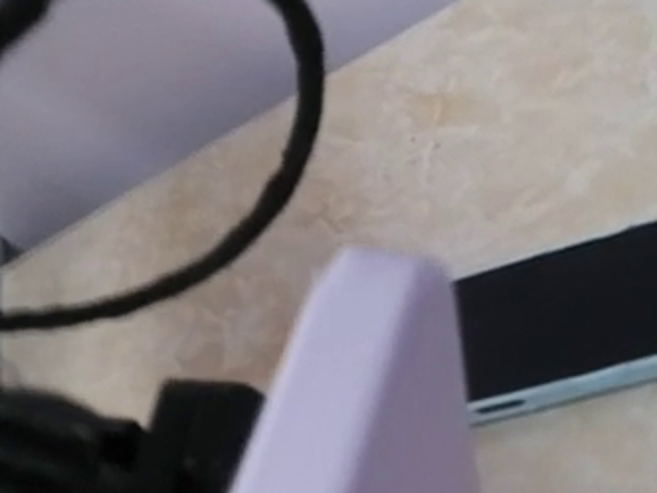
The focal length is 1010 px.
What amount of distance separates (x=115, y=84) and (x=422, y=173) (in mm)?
240

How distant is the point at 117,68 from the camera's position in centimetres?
64.7

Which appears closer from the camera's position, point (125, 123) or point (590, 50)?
point (590, 50)

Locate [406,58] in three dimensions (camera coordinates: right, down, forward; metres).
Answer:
(0.047, -0.113, 0.604)

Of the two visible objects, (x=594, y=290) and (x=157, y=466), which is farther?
(x=594, y=290)

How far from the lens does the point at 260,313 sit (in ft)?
1.671

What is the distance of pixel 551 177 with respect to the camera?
1.570ft

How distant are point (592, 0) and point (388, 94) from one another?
129mm

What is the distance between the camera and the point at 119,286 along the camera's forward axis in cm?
58.4

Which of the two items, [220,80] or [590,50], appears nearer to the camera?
[590,50]

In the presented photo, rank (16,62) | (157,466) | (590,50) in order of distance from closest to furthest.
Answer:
(157,466), (590,50), (16,62)

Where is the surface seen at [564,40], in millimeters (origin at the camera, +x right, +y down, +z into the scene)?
(130, -114, 545)

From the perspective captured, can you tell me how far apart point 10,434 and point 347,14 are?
0.576 metres

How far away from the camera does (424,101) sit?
566 mm

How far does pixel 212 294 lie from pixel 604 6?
0.882 ft

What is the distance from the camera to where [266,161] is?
1.967 feet

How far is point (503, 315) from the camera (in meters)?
0.417

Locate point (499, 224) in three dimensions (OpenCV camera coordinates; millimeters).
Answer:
(81, -10, 473)

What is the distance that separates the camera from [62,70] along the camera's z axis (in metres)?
0.640

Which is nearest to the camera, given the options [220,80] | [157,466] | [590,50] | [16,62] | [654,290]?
[157,466]

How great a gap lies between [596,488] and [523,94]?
241 millimetres

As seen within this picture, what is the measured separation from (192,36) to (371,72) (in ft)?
0.403

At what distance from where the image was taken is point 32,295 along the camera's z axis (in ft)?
2.040
